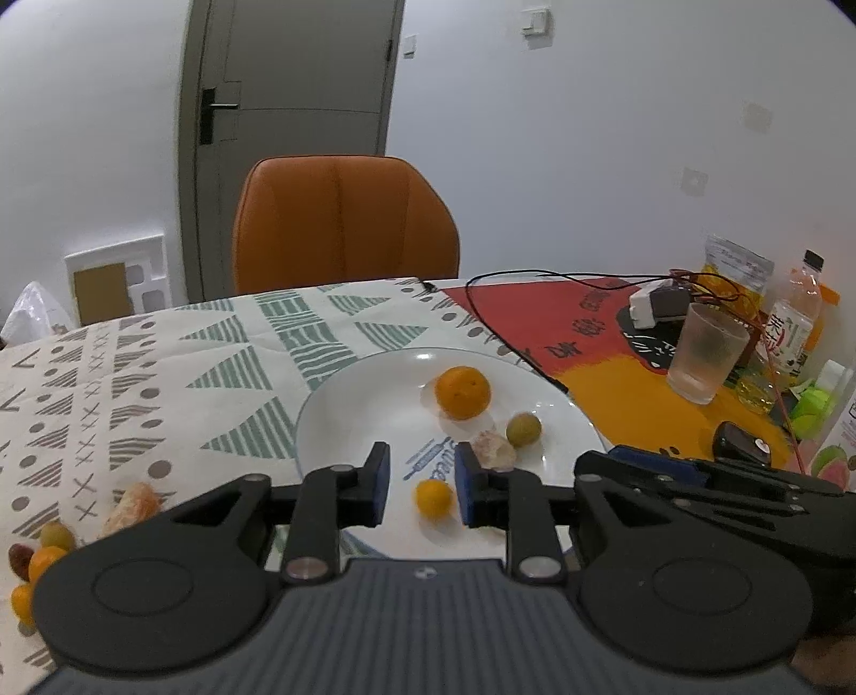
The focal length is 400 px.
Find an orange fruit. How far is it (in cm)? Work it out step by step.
Position in the image: (461, 389)
Opposite edges: (451, 368), (475, 416)
Size in pixels = √((475 − 451)² + (416 − 368)²) = 54 px
Physical size ≈ 4.2 cm
Distance from the camera = focal length × physical size / size in pixels = 400 × 4.2 / 54 = 31.1 cm
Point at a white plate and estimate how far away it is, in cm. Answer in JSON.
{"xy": [381, 396], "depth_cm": 30.2}
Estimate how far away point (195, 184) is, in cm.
125.6
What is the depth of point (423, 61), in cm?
121.9
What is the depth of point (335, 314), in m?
0.434
